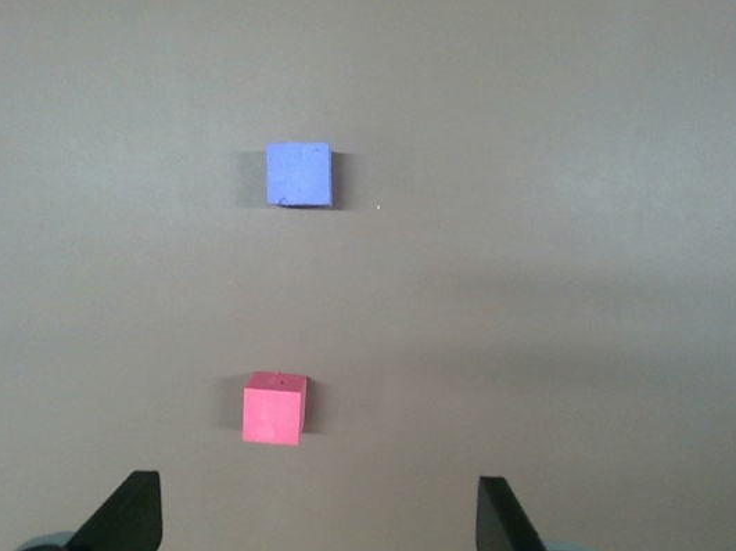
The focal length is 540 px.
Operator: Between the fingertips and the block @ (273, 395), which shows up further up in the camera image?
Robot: the block @ (273, 395)
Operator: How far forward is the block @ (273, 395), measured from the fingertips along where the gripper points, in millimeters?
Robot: 393
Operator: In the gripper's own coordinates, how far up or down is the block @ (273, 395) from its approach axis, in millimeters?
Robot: down: 68
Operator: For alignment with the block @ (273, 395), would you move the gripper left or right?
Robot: left
